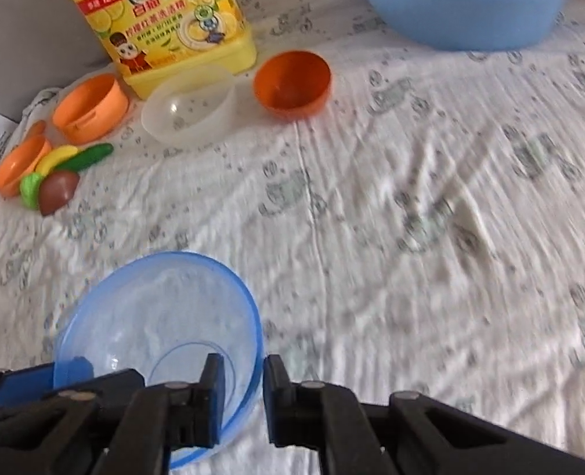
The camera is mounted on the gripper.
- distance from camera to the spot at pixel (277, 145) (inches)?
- Looks like 13.7 inches.
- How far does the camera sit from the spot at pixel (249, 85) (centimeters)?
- About 40.4 centimeters.
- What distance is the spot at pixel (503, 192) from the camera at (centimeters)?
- 26.5 centimeters or so.
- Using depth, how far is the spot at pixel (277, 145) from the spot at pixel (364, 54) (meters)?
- Straight line: 0.129 meters.
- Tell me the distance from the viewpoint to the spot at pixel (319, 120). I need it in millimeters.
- Estimated at 352 millimeters.
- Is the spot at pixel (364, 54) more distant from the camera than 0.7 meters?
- No
